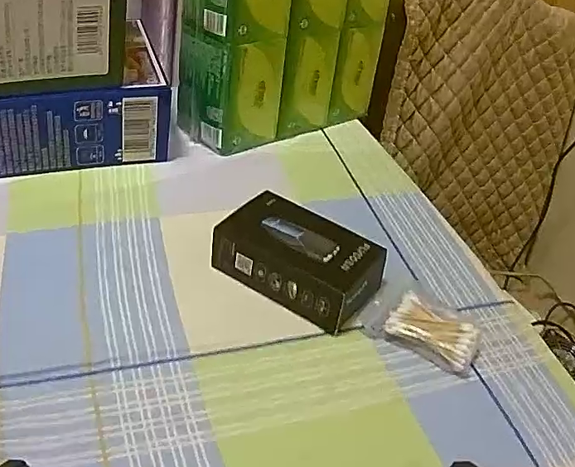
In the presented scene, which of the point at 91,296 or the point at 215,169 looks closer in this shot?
the point at 91,296

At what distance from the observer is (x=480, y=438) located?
433 mm

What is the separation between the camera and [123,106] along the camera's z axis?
0.601 metres

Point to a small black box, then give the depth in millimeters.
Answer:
(299, 271), 485 millimeters

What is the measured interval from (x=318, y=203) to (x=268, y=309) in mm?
171

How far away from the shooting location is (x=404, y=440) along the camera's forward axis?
42.1cm

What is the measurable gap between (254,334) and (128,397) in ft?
0.379

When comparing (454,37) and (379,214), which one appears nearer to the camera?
(379,214)

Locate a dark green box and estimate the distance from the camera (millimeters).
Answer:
(21, 16), 508 millimeters

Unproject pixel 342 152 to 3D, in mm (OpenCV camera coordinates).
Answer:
(66, -98, 738)

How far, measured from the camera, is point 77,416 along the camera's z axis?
39.4 cm

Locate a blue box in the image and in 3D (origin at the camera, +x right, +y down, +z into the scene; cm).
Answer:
[34, 128], at (-25.1, -11.1, 57.9)

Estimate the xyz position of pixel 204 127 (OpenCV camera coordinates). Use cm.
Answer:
(-9.3, -12.1, 69.0)

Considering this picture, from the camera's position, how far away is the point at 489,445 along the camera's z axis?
0.428 metres

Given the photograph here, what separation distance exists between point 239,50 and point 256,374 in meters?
0.345

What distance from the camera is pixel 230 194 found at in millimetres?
630

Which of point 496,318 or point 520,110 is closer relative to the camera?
point 496,318

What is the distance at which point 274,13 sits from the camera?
627 millimetres

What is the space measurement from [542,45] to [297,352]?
72.8cm

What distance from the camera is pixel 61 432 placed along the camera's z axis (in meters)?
0.380

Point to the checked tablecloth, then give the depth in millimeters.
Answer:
(258,455), 395 millimeters
